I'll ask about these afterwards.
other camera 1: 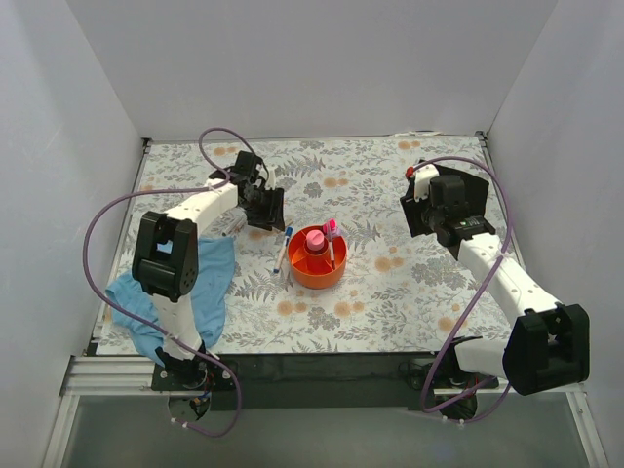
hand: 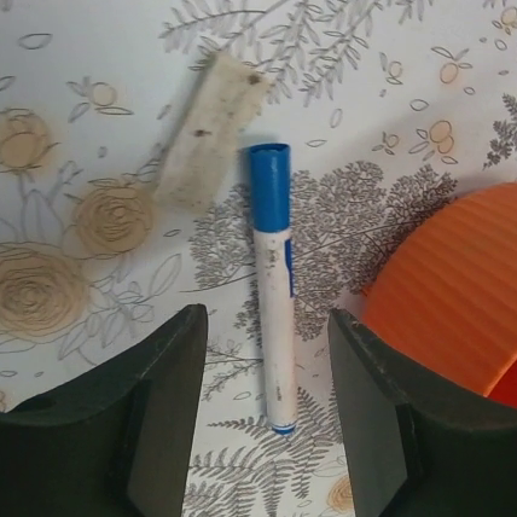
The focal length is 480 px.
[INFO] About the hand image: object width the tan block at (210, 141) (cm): 2.1
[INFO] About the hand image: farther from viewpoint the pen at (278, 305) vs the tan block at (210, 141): pen
